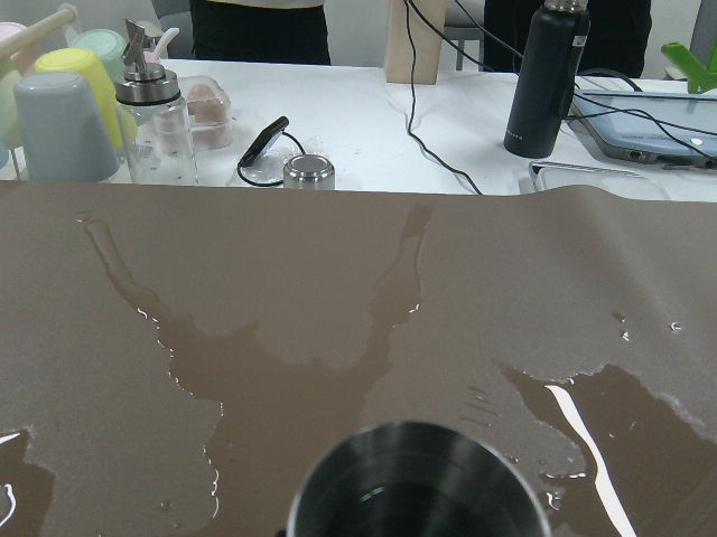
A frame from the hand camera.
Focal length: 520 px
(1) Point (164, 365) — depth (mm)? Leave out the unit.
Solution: 271
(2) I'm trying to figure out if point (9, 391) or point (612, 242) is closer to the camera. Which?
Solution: point (9, 391)
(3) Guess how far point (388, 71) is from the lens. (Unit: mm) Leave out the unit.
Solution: 961
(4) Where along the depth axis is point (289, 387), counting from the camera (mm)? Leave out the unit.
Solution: 263
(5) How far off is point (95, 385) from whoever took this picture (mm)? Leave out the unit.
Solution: 259
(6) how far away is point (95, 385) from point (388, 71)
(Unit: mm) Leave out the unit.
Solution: 843
